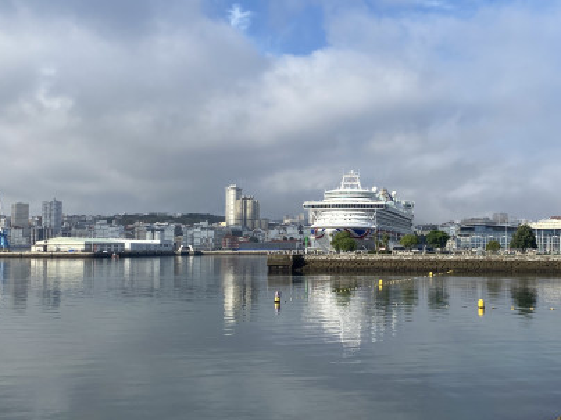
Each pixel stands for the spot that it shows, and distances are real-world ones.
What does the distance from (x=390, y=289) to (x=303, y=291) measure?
30.2 ft

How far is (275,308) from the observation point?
48608mm

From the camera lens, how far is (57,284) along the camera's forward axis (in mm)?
81293

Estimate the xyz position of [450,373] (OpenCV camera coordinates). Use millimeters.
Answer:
(6191, 5978, 22877)

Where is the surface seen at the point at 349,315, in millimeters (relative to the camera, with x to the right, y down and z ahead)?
(4649, 7080, 42923)

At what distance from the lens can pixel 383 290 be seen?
64481 millimetres

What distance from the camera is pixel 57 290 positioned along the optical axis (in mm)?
71490

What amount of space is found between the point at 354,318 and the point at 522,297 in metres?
20.1

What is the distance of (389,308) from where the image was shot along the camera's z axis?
4688 centimetres

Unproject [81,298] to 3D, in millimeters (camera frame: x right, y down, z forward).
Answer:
(-17436, 7973, 60295)

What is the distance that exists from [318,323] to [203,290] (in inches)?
1269

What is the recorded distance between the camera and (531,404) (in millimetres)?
18157

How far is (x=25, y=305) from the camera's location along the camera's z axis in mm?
53661

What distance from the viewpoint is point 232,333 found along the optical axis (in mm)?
35264

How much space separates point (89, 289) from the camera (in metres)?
73.7
